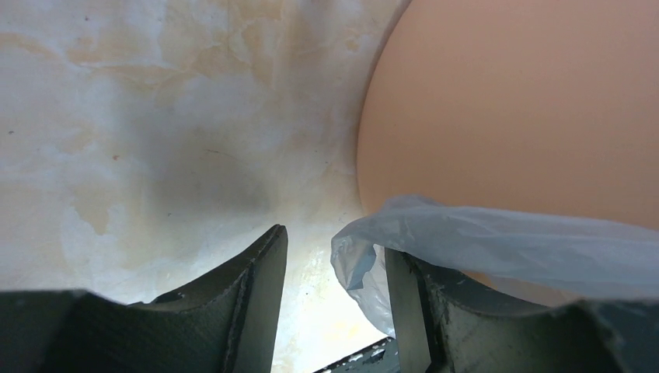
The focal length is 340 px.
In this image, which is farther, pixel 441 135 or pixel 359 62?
pixel 359 62

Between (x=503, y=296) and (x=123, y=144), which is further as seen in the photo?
(x=123, y=144)

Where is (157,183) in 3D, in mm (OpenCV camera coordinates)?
(-63, -1, 119)

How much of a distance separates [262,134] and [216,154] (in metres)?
0.020

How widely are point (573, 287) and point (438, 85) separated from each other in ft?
0.259

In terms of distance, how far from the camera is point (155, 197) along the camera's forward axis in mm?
120

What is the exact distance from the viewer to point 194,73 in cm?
11.2

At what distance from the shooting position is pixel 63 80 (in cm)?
9.2

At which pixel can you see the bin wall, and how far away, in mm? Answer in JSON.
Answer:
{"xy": [513, 101], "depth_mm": 102}

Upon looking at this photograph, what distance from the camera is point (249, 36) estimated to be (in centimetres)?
11.8

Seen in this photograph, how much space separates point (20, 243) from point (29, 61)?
5.4cm

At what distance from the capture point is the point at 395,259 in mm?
116

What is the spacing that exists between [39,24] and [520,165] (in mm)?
137

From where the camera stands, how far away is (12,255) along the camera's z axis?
0.101 m

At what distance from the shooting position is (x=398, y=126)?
14.1 centimetres

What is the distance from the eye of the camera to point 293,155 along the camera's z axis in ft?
0.494

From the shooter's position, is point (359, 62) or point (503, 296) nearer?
point (503, 296)

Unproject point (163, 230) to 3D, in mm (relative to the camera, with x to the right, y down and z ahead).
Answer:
(-65, 17, 127)
